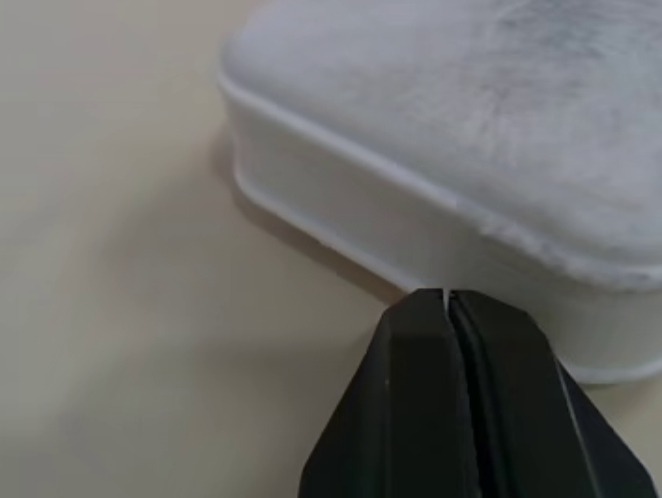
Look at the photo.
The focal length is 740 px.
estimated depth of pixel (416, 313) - 8.1 centimetres
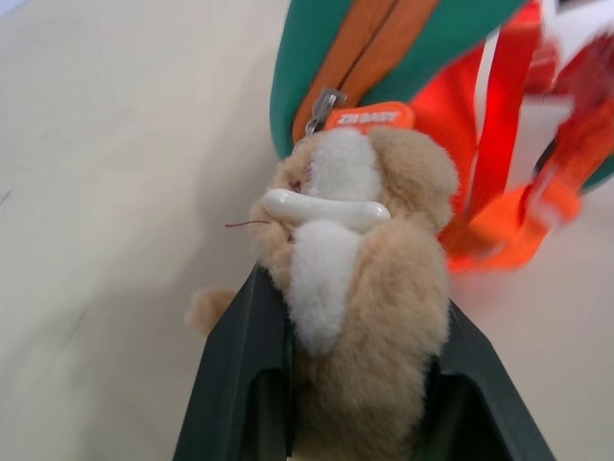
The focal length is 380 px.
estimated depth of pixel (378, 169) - 8.1 centimetres
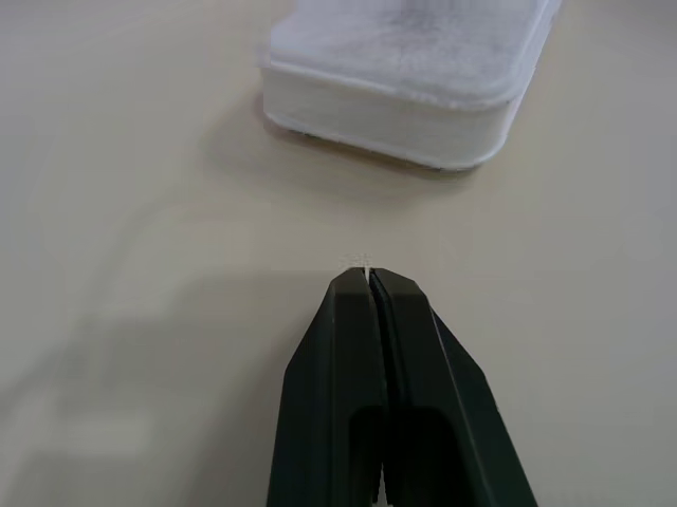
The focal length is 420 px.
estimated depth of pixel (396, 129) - 11.9 centimetres
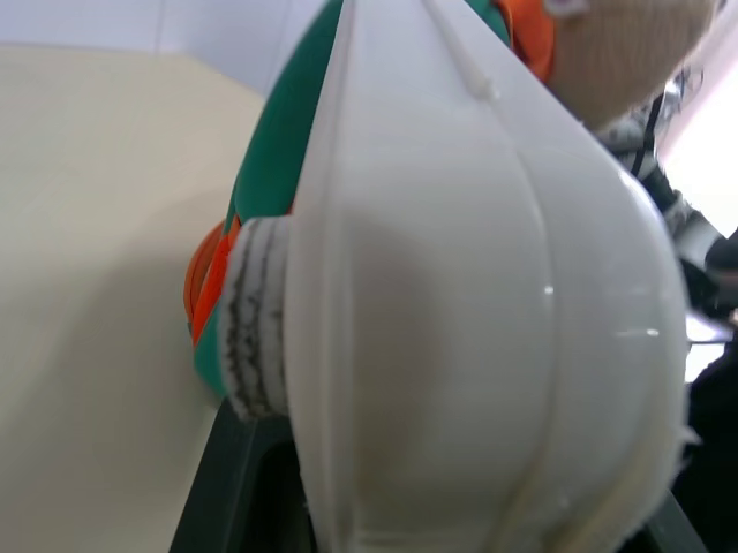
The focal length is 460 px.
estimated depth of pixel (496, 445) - 6.3 centimetres
